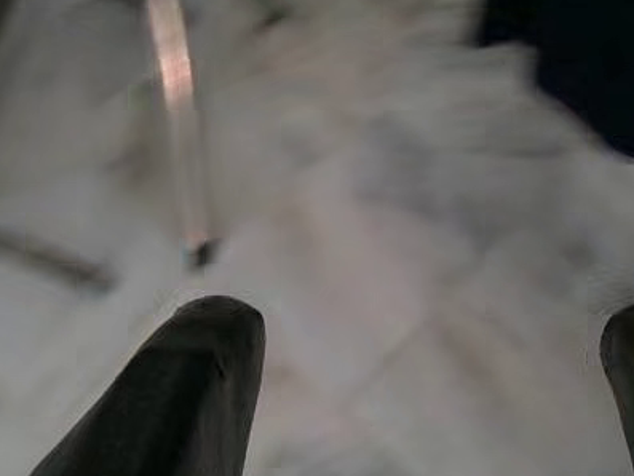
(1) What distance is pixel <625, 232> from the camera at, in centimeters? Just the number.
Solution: 79.4
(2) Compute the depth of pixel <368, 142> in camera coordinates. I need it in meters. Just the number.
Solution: 0.902
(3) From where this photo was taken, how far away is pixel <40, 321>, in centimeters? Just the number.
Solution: 85.5
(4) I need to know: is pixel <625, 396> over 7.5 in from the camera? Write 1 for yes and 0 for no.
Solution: 0
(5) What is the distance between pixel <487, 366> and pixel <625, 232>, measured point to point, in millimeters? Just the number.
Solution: 254
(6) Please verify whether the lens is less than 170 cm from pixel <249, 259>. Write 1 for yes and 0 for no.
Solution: 1
